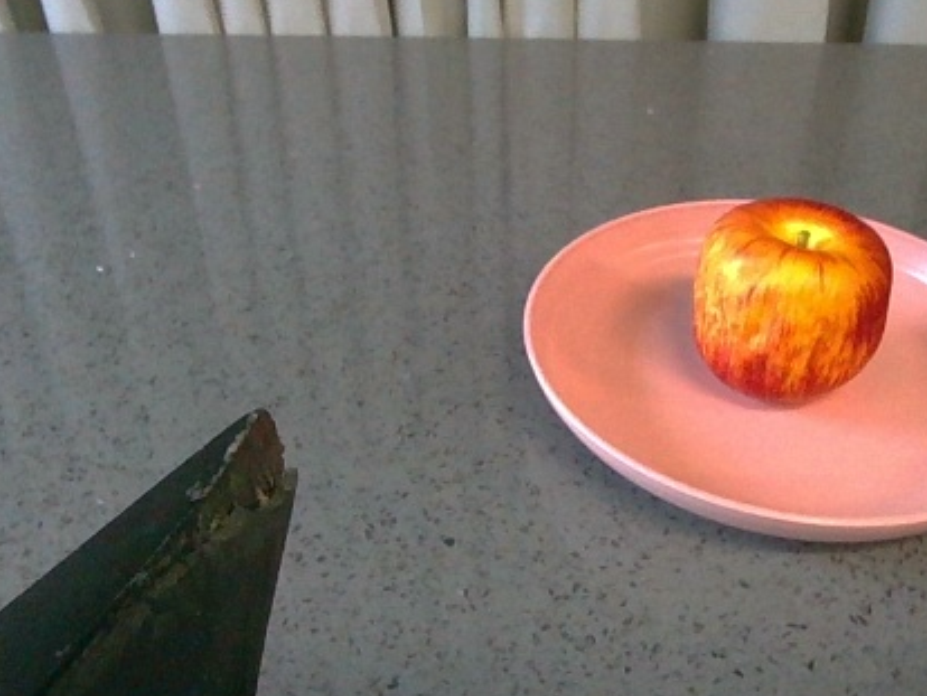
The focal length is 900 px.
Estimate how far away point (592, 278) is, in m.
0.374
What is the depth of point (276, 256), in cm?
42.4
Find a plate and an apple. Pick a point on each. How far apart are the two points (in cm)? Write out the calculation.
Plate: pixel (621, 354), depth ≈ 34.9 cm
Apple: pixel (791, 298), depth ≈ 29.1 cm
Gap in the image plane ≈ 5.8 cm
Depth gap = 34.9 − 29.1 = 5.8 cm
Distance = √(gap in the image plane² + depth gap²) = √(5.8² + 5.8²) = 8.2 cm
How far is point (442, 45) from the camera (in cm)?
70.8
